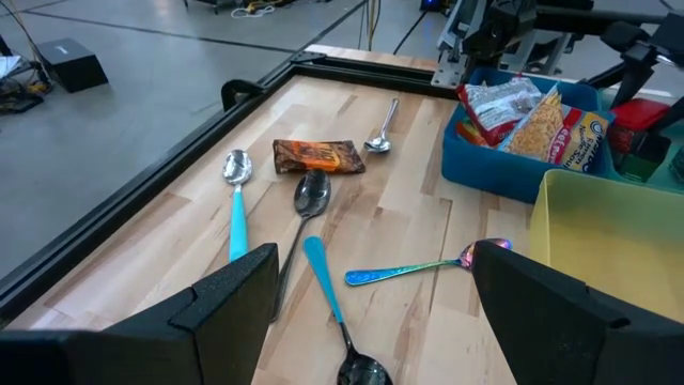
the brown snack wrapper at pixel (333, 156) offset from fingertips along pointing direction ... 38.5 centimeters
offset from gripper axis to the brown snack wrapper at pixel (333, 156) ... left: 2.7 centimeters, down: 6.0 centimeters
